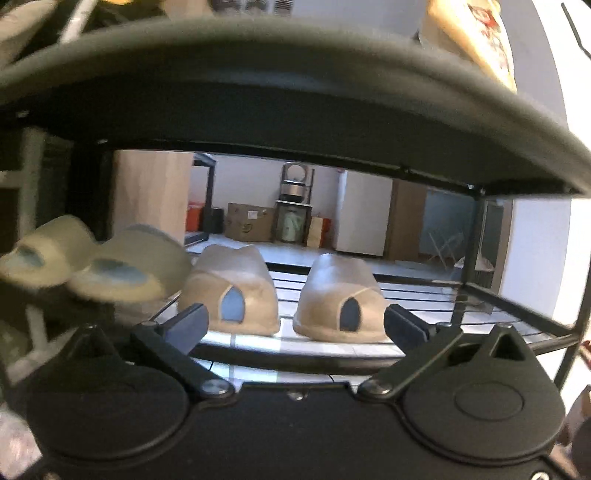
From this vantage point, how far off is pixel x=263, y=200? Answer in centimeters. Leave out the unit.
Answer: 286.8
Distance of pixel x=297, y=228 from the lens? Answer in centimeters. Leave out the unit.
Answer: 286.5
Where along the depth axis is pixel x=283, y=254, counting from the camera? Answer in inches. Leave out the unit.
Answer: 89.9
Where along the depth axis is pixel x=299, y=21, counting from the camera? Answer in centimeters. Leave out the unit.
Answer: 12.7
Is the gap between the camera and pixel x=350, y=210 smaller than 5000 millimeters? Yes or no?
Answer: yes
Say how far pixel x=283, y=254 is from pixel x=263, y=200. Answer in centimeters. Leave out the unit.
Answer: 83.2
